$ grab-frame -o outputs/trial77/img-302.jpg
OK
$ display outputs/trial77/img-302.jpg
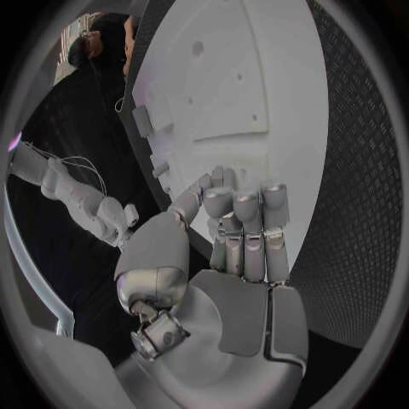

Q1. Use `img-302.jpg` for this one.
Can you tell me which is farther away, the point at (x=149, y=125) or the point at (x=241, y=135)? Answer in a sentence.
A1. I'd go with the point at (x=149, y=125).

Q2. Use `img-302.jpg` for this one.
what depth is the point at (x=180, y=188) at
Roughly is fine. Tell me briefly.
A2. Depth: 262 millimetres.

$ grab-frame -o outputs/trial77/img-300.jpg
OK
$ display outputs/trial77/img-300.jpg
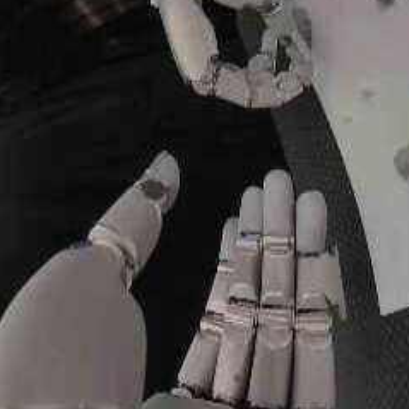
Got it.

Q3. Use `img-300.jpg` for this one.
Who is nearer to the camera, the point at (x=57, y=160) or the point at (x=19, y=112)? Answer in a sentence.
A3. The point at (x=57, y=160) is nearer the lens.

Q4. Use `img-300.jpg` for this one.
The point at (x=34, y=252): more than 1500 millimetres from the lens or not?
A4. No

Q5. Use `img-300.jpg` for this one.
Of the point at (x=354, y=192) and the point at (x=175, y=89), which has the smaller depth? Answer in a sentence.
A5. It looks like the point at (x=354, y=192) is nearer.

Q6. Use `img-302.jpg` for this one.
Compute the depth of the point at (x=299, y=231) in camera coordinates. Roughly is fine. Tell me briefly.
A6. Close to 109 millimetres.

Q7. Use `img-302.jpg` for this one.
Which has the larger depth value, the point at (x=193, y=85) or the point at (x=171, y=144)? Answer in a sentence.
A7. That would be the point at (x=171, y=144).

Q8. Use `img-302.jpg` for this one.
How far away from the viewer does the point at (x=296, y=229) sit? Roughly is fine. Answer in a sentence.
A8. It's 111 millimetres away.

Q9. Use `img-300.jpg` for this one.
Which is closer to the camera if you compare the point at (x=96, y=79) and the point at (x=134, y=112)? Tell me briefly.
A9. Should be the point at (x=134, y=112).

